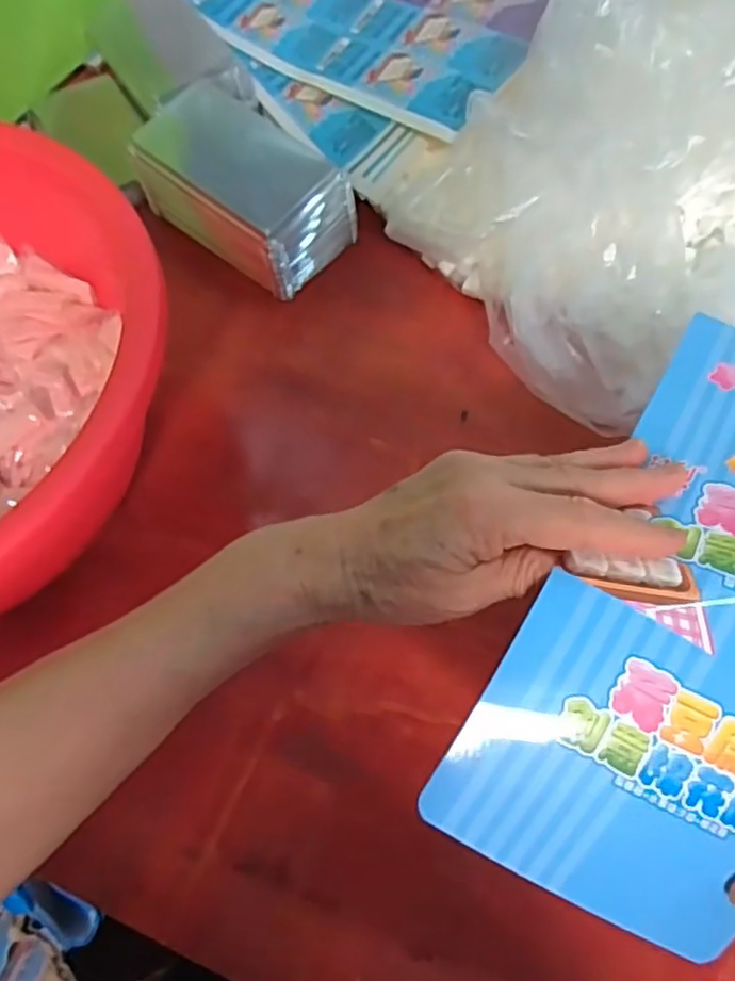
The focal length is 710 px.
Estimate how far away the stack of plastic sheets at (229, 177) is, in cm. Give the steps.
Opposite edges: (148, 120), (336, 258)
True size ≈ 16.6 cm
Size in pixels = √((336 - 148)² + (258 - 120)²) = 233 px
Depth = focal length · true size / size in pixels = 710 · 16.6 / 233 = 50.6 cm
